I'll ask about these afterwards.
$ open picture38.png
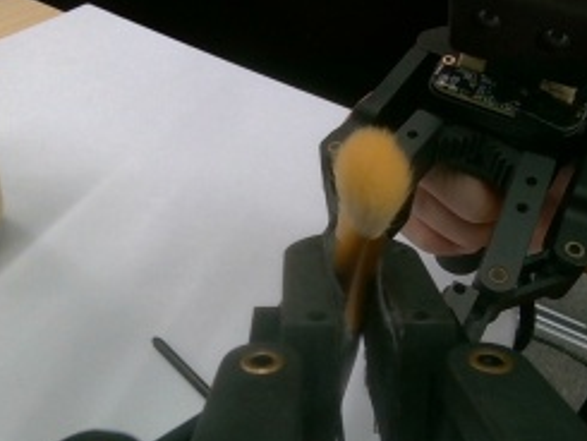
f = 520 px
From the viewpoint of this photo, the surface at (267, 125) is 0.466 m away.
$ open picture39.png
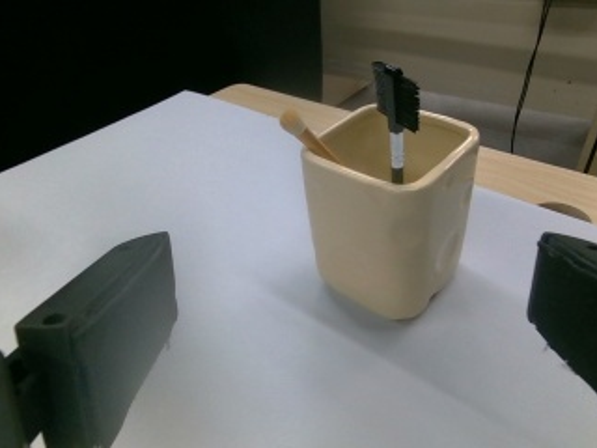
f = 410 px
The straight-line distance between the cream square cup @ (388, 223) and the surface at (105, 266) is 0.150 m.
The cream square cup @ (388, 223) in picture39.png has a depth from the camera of 0.204 m.
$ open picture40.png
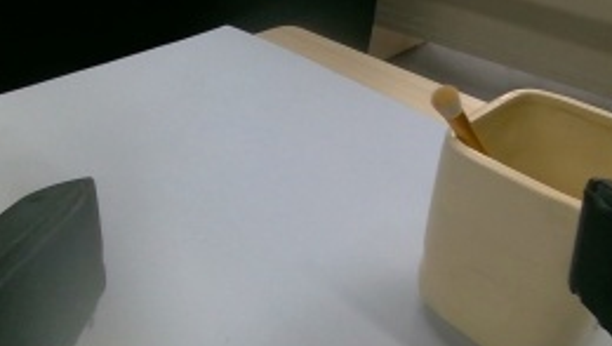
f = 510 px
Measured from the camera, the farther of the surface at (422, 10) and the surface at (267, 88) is the surface at (422, 10).
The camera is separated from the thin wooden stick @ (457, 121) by 0.223 m.
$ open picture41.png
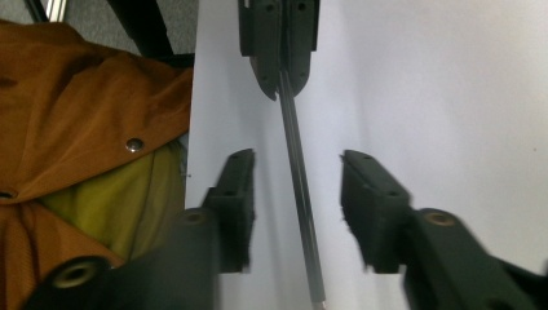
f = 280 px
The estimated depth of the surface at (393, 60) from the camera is 0.200 m.
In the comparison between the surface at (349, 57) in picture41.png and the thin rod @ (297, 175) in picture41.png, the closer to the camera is the thin rod @ (297, 175) in picture41.png.
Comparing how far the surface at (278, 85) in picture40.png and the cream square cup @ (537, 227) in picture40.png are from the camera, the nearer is the cream square cup @ (537, 227) in picture40.png.
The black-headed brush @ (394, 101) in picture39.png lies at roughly 0.160 m from the camera.
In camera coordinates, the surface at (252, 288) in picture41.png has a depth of 0.171 m.
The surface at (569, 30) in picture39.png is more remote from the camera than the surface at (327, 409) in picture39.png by 0.875 m.
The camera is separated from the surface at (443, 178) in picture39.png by 0.199 m.
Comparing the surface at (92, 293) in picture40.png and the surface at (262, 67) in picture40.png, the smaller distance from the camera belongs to the surface at (92, 293) in picture40.png.
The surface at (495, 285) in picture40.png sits 0.235 m from the camera.
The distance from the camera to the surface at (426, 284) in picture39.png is 0.241 m.
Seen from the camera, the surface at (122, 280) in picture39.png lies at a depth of 0.074 m.
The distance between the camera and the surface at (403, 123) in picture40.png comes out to 0.449 m.
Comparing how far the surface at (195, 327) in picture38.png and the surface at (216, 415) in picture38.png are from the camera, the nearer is the surface at (216, 415) in picture38.png.
